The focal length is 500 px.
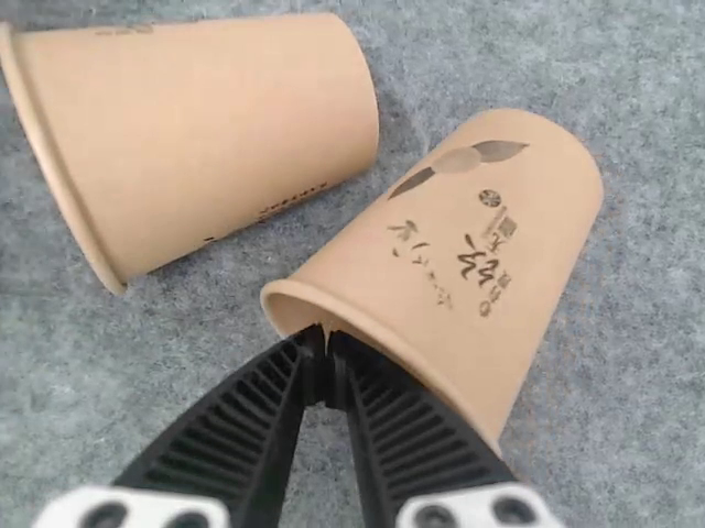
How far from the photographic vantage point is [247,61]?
132mm

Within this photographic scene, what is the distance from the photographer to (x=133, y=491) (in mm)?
74

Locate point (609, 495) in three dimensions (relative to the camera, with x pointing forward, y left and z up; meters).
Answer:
(0.171, -0.085, -0.079)

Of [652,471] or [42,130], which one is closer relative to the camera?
[42,130]

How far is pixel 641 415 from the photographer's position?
0.590 feet

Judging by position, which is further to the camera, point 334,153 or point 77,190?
point 334,153

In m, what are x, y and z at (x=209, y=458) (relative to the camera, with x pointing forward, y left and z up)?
(0.084, 0.026, -0.033)

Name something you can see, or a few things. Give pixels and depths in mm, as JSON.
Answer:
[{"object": "plain cup", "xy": [208, 121], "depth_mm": 125}, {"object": "printed cup", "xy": [473, 253], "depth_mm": 120}]

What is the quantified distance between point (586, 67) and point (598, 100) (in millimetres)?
16

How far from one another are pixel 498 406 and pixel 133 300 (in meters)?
0.124

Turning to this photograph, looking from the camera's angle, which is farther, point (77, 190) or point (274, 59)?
point (274, 59)

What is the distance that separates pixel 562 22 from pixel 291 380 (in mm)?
205

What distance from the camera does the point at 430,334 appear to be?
106mm

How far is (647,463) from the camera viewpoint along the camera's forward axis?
0.576 feet

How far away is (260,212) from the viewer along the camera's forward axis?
0.492 ft

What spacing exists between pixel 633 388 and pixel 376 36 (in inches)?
6.77

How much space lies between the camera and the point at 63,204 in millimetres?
110

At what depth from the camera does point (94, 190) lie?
0.113 m
